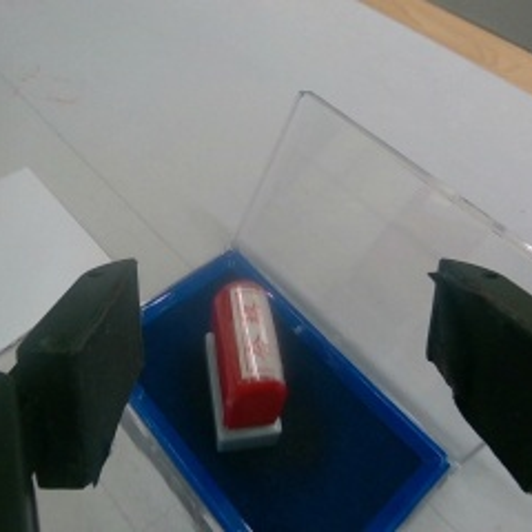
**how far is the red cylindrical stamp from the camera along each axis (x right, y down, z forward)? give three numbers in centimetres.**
[0.0, 1.7, 15.8]

